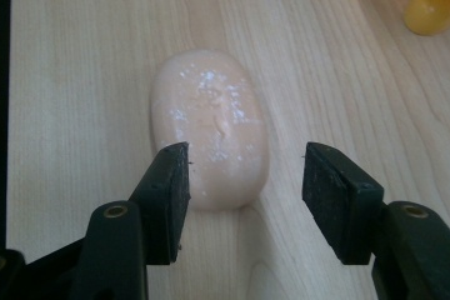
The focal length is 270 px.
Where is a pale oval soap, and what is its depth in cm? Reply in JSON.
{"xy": [206, 114], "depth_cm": 13.4}
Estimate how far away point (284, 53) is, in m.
0.173
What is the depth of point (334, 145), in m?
0.156
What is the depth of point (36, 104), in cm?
15.9
